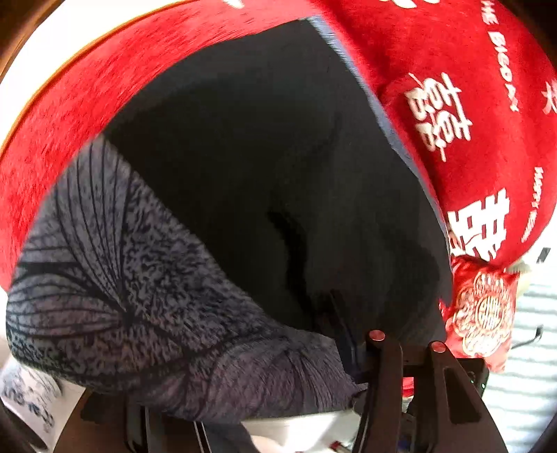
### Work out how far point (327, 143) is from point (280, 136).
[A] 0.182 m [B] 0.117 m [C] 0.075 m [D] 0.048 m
[D]

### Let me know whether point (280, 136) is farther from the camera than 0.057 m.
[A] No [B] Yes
[B]

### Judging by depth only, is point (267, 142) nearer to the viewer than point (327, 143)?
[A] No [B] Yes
[B]

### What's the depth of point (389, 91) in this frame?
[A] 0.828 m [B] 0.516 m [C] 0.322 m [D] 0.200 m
[C]

